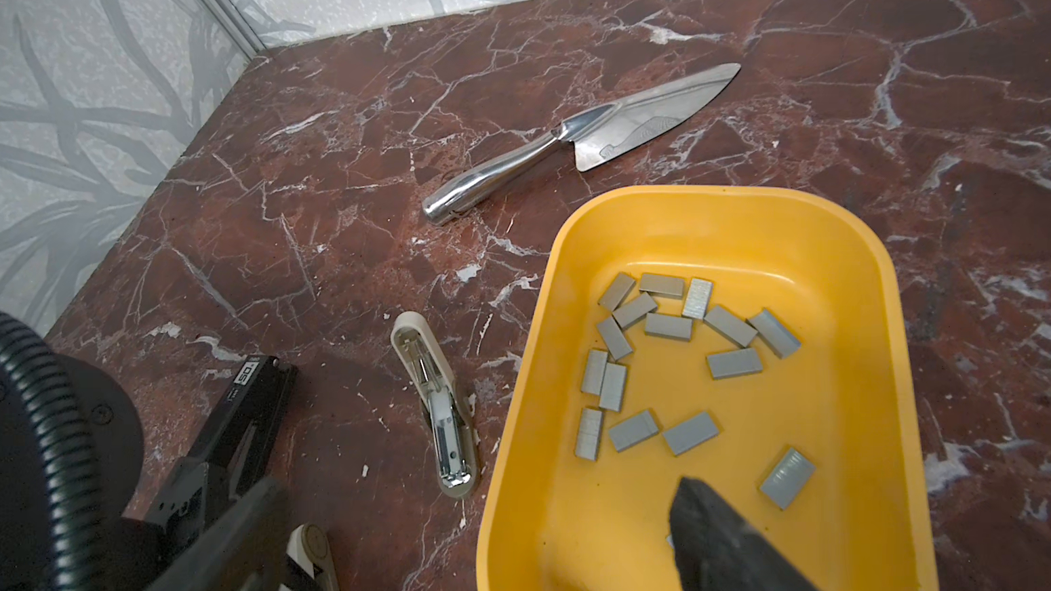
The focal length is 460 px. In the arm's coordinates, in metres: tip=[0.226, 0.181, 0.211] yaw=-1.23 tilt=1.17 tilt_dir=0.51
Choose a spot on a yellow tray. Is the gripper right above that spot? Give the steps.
Yellow tray: pixel (713, 198)
Spot straight below the gripper: (613, 573)
Error right in the image ~ 0.099 m
Error up in the image ~ 0.165 m
Image right, in the arm's axes = (cos(yaw), sin(yaw)) = (cos(-1.23), sin(-1.23)) = (0.334, -0.942)
Image up, in the arm's axes = (-sin(yaw), cos(yaw)) = (0.942, 0.334)
Move = error right * image right + error up * image up = 0.099 * (0.334, -0.942) + 0.165 * (0.942, 0.334) = (0.188, -0.038) m
Goal = tip + move = (0.226, 0.181) + (0.188, -0.038) = (0.414, 0.143) m
Distance to move = sqrt(0.188**2 + (-0.038)**2) = 0.192 m
Lined up (within 0.02 m)? 0.192 >= 0.02, so no
